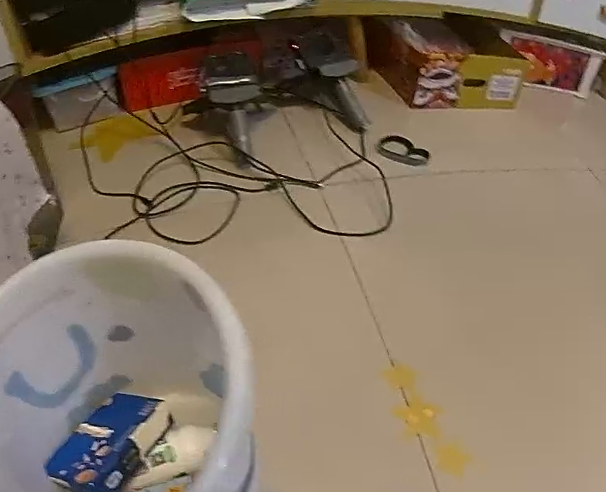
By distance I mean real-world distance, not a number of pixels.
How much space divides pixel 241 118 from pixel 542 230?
51.7 cm

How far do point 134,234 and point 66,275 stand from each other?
44.2 centimetres

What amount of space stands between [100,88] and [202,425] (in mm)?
739

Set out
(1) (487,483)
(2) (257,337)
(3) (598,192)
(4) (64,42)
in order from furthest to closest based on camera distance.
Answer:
(3) (598,192) > (4) (64,42) > (2) (257,337) > (1) (487,483)

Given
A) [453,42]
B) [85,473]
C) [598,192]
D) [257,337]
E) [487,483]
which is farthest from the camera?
[453,42]

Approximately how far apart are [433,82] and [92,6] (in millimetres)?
632

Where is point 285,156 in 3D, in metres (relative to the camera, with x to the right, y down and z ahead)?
(-0.027, -0.154, 0.805)

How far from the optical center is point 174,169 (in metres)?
0.78

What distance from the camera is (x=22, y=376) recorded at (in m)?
0.26

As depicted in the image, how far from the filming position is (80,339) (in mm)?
294

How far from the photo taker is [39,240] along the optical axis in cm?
59.9

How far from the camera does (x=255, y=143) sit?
82.9 cm

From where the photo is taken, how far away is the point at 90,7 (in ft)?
2.28

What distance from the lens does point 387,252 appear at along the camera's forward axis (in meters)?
0.66

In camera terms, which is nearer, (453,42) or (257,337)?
(257,337)

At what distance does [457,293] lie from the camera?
24.33 inches

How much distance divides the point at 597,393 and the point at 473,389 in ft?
0.62

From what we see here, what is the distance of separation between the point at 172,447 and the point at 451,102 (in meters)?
0.87

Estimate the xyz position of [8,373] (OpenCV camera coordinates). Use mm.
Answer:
(-186, 69, 252)

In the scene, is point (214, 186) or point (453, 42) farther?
point (453, 42)

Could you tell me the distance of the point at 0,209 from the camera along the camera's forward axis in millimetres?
428

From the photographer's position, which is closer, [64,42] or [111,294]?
[111,294]

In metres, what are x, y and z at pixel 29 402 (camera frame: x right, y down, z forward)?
(-0.185, 0.095, 0.270)
